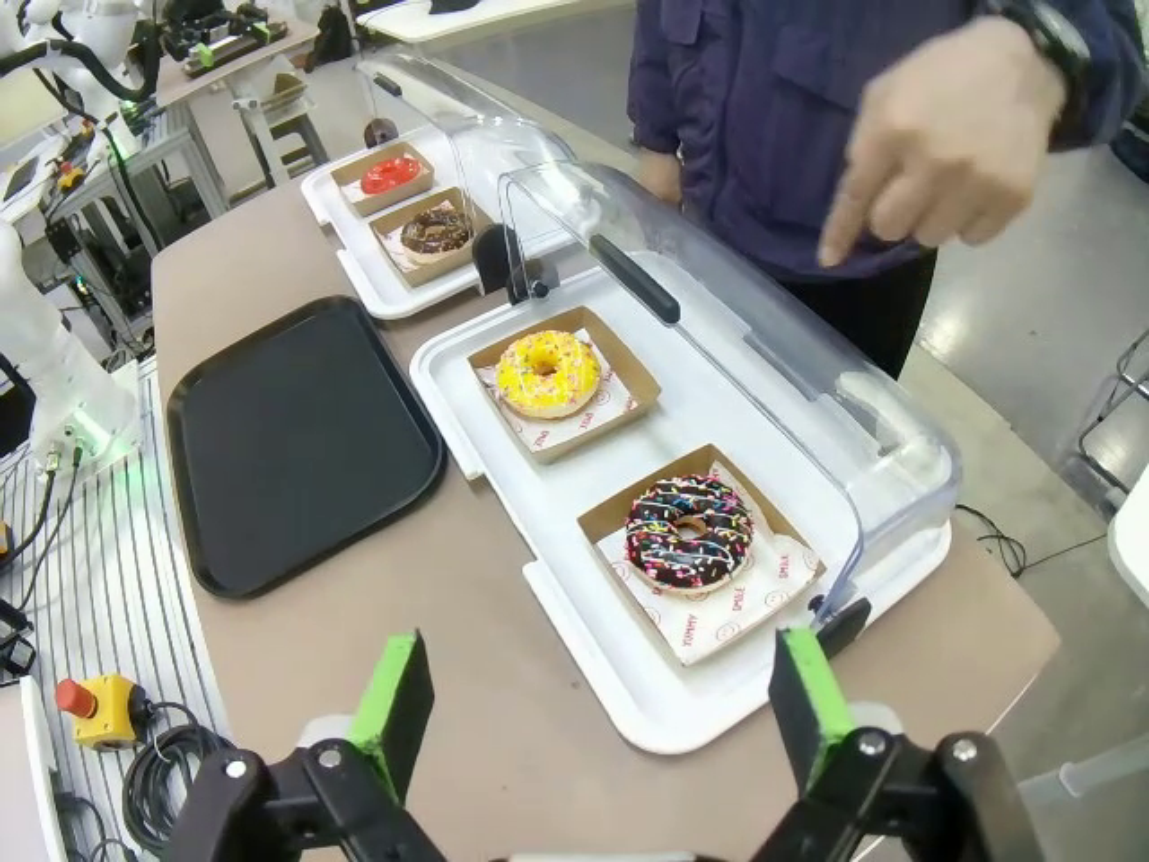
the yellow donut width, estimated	9.3 cm
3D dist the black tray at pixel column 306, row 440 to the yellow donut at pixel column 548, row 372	25.2 cm
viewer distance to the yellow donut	60.5 cm
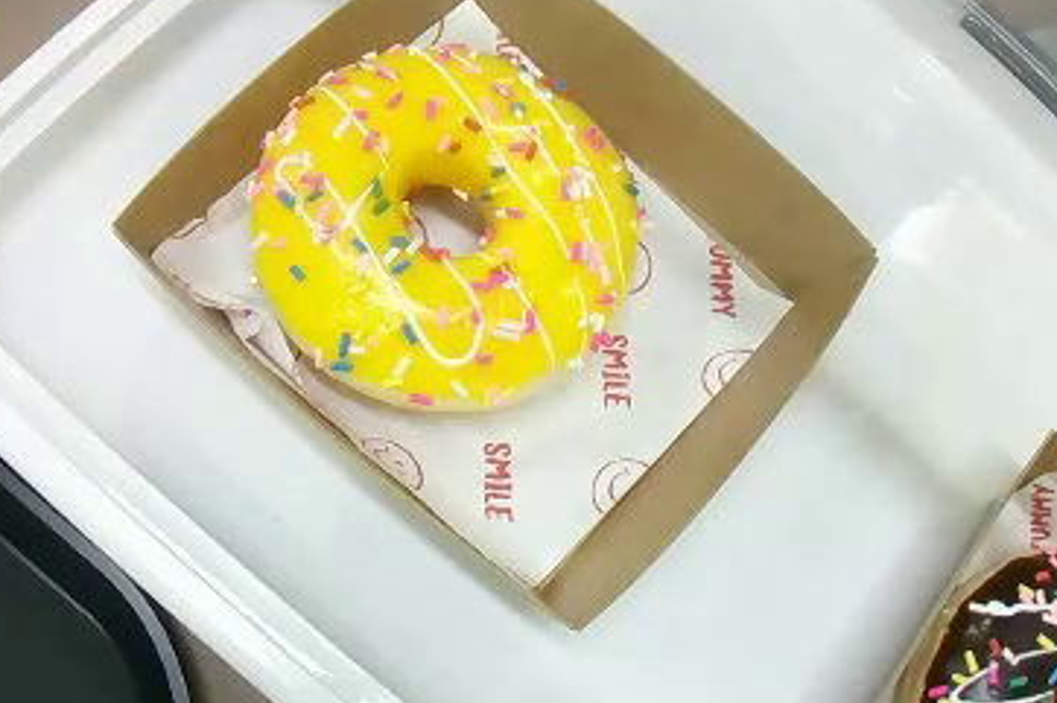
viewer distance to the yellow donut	23.0 cm
